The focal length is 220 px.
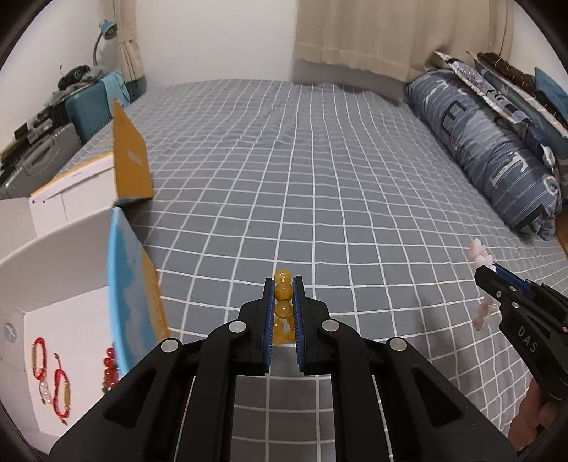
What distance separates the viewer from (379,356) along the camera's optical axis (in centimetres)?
6.2

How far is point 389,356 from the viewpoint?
0.186 feet

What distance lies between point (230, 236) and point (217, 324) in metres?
0.131

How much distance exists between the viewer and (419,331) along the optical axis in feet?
0.709

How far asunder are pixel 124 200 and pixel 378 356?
0.856ft

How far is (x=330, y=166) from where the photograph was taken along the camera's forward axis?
472 mm

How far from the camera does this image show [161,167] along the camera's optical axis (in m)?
0.443

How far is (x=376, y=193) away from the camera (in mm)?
413

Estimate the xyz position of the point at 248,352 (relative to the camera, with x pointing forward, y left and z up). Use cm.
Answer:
(6.5, 1.1, -4.0)

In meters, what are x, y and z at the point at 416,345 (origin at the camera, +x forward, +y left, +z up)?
(0.205, -0.165, -0.138)

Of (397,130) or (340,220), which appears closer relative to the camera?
(340,220)

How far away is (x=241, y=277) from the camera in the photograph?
10.39 inches

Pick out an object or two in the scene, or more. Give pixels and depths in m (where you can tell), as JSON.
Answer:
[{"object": "yellow lid", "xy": [132, 157], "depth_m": 0.238}, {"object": "open white box", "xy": [42, 285]}, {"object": "pink bracelet", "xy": [480, 258]}, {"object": "red bead bracelet", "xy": [110, 370]}, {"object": "rolled blue duvet", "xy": [490, 150]}, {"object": "yellow bead bracelet", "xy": [284, 292]}]

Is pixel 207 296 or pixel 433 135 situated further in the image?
pixel 433 135

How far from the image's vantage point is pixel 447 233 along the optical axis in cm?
34.0

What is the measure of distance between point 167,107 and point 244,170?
2.109ft

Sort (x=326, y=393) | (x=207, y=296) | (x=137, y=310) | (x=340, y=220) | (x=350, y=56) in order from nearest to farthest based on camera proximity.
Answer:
1. (x=137, y=310)
2. (x=326, y=393)
3. (x=207, y=296)
4. (x=340, y=220)
5. (x=350, y=56)

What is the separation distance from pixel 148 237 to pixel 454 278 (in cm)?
49.2
